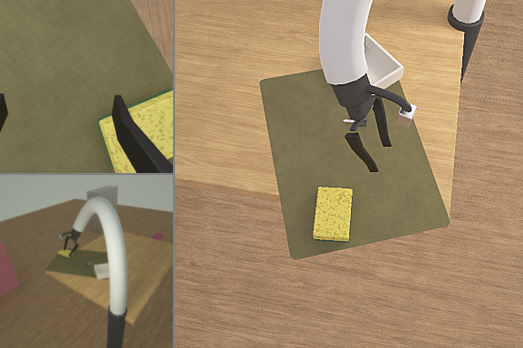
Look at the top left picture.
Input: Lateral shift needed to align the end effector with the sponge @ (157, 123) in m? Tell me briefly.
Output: To line the gripper up with the sponge @ (157, 123), it needs to move 0.10 metres right.
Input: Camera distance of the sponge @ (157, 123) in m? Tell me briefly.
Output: Measured from the camera, the sponge @ (157, 123) is 0.21 metres away.
